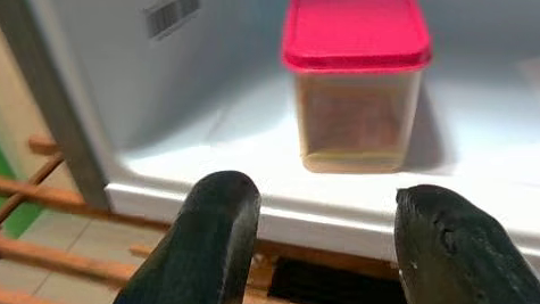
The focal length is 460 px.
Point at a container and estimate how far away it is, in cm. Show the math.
Position in the image: (355, 74)
Edges: (295, 76), (421, 76)
Size in the image = 421 - 295 = 126 px
Physical size ~ 5.0 cm
Depth = focal length * physical size / size in the image = 460 * 5.0 / 126 = 18.3 cm
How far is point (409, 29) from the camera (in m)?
0.186
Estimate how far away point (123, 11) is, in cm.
22.3
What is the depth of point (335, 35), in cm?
18.7
